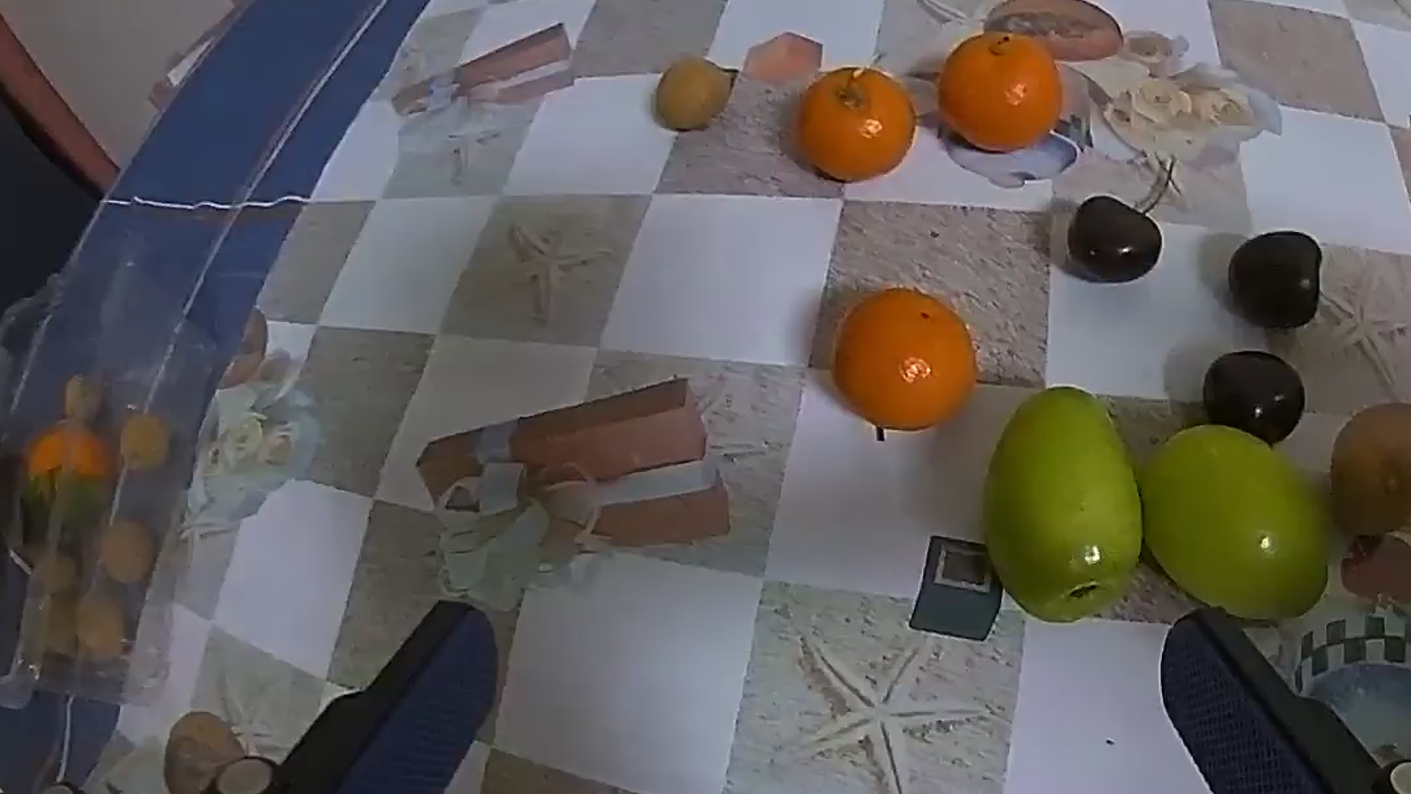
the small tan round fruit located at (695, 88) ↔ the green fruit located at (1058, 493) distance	0.185 m.
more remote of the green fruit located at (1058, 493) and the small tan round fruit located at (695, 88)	The small tan round fruit.
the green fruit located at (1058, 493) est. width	0.035 m.
